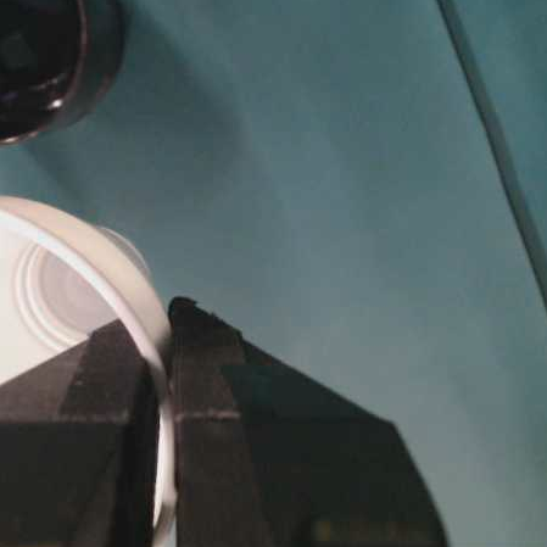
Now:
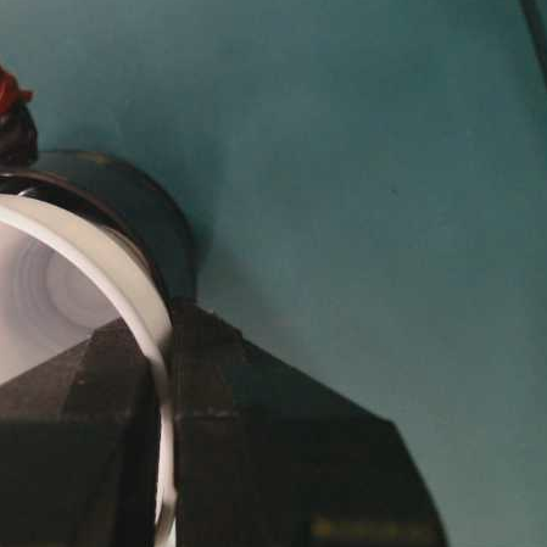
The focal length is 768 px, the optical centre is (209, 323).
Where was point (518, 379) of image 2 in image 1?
[384, 114]
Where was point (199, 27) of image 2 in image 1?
out of view
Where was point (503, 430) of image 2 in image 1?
[377, 159]
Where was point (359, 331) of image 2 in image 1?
[257, 81]
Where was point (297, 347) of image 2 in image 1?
[211, 98]
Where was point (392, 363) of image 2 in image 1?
[285, 106]
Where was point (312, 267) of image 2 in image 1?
[217, 30]
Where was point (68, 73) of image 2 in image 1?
out of view
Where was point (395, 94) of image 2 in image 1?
out of view
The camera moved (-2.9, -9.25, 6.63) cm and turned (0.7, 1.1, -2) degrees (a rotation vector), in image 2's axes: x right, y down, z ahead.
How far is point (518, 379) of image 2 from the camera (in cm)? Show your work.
Match in image 1: (384, 114)
Lens distortion: small
With the camera's turn undone = (384, 114) rotated by (-0.7, -1.1, 2) degrees = (375, 131)
Shift in y = 131 - 379 = -248 px
Pixels from centre = 131 - 323 = -192 px
Depth = (focal length * move down - pixels from centre * move ahead) / shift = (768 * (-9.25) - (-192) * 6.63) / (-248) = (-7104 - (-1272.96)) / (-248) = -5831.04 / (-248) = 23.5 cm
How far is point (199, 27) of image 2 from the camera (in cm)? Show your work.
Match in image 1: out of view, so can't triangulate
Depth ~ 20.8 cm
